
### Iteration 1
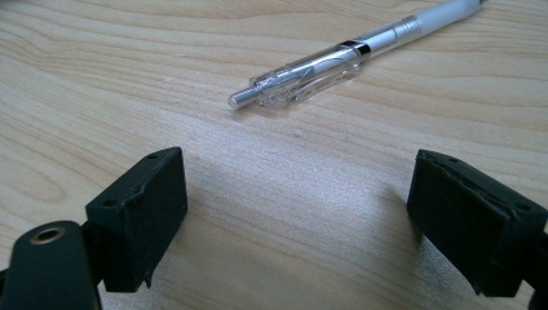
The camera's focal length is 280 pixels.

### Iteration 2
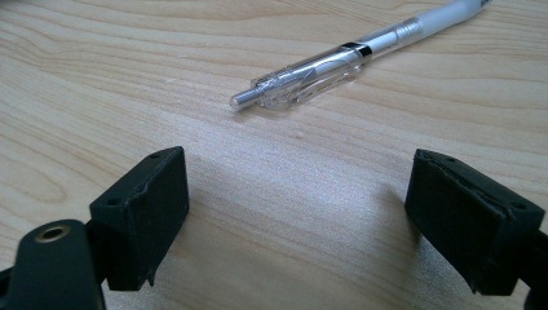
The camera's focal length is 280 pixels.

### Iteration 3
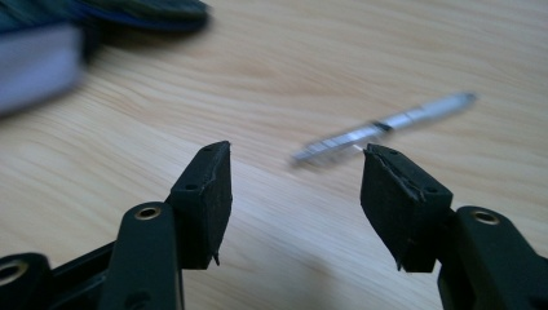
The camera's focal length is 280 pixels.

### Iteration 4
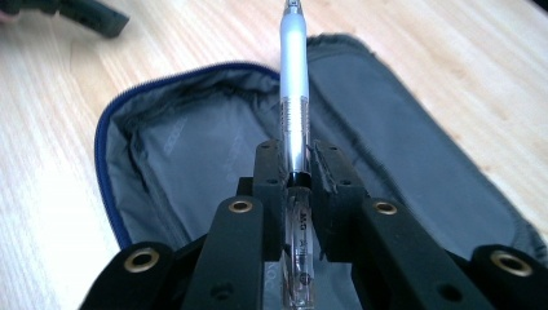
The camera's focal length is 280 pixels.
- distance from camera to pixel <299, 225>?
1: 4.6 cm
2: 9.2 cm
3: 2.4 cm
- 2
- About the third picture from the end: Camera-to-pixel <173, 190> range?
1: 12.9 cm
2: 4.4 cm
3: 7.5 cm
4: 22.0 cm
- 3
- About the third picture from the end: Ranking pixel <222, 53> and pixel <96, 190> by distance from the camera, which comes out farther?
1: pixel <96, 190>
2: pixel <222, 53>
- 2
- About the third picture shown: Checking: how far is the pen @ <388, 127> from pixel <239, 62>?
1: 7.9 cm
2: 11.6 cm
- 2
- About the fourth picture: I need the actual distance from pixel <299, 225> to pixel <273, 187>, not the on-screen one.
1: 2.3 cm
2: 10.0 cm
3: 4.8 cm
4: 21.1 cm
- 1
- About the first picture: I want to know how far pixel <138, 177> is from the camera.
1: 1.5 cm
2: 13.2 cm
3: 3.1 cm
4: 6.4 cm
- 4
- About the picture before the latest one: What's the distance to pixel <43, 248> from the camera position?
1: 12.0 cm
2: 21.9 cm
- 1
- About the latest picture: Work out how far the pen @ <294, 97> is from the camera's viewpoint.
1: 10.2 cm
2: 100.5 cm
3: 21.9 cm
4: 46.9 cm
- 1
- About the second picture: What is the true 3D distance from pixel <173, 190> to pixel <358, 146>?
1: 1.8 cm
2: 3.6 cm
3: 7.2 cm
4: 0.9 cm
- 3
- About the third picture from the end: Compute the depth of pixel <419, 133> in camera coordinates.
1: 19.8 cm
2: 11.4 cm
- 2
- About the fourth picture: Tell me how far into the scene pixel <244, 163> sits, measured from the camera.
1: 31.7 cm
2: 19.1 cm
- 2
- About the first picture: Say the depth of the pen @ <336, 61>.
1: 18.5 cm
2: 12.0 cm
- 2
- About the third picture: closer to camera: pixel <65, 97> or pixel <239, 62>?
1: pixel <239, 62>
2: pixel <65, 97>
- 2
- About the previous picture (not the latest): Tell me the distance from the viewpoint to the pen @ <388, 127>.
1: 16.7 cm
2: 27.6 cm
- 1
